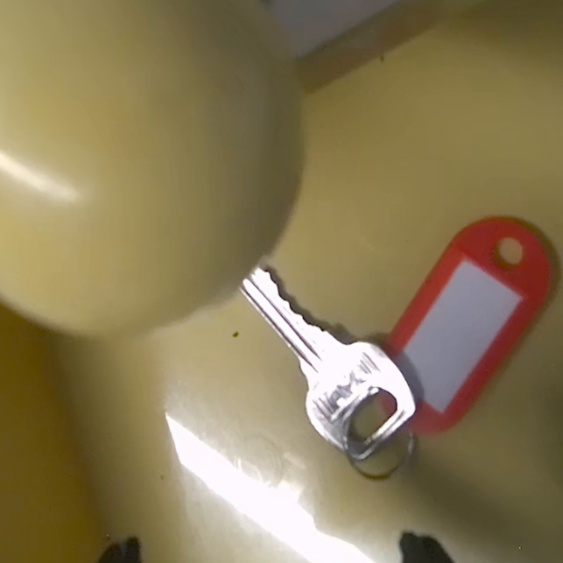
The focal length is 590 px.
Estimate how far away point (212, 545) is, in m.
0.150
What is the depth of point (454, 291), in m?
0.132
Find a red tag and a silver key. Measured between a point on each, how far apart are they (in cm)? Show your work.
Red tag: pixel (484, 293), depth ≈ 13.0 cm
Silver key: pixel (349, 374), depth ≈ 13.9 cm
Offset across the image ≈ 3.4 cm
Depth offset = 13.9 - 13.0 = 0.9 cm
Total distance = √(offset across the image² + depth offset²) = √(3.4² + 0.9²) = 3.5 cm
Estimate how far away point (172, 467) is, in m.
0.155
